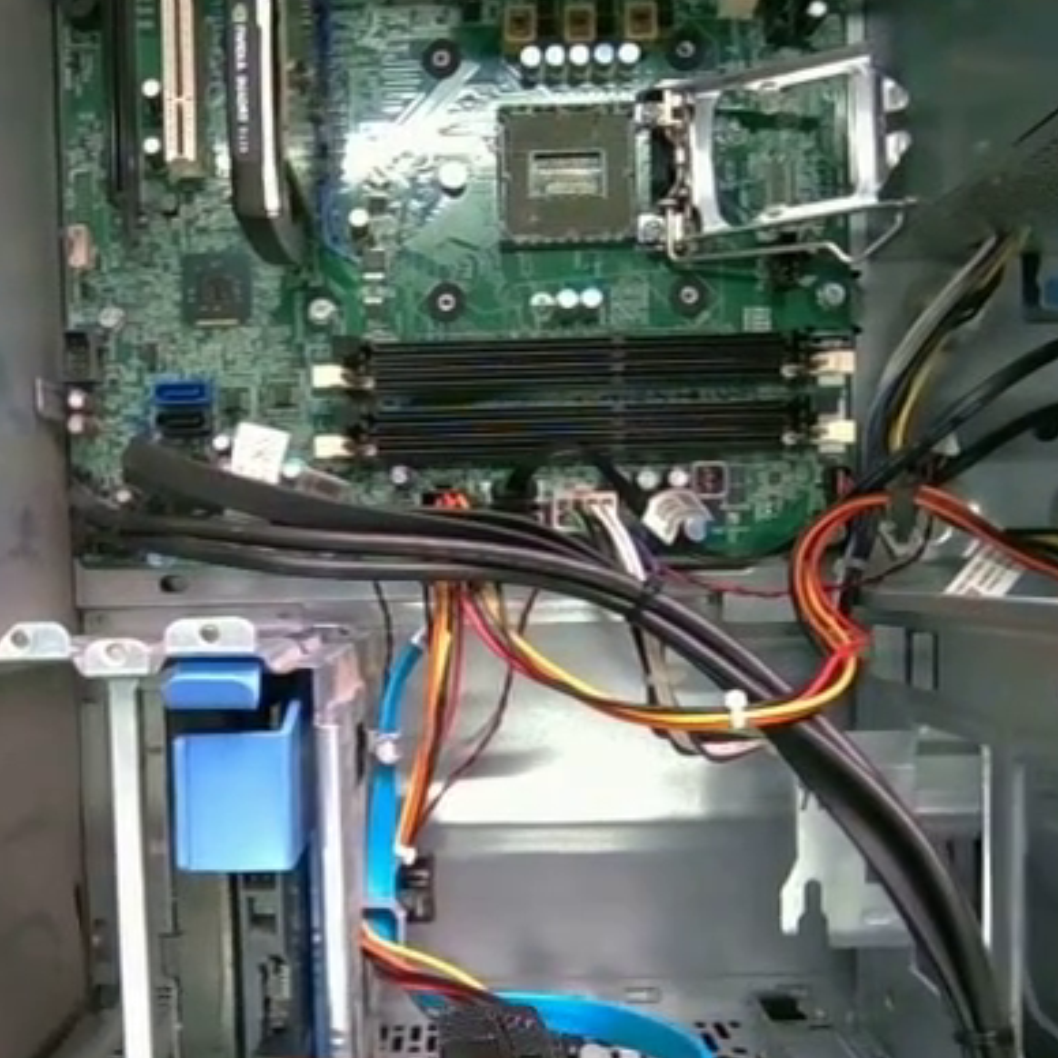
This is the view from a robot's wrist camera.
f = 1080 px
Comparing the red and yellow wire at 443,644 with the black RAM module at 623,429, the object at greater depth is the black RAM module.
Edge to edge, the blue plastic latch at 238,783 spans 24 millimetres.
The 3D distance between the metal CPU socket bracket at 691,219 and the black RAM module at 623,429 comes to 68 millimetres.
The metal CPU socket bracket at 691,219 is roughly 72 millimetres across.
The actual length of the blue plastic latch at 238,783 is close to 40 millimetres.
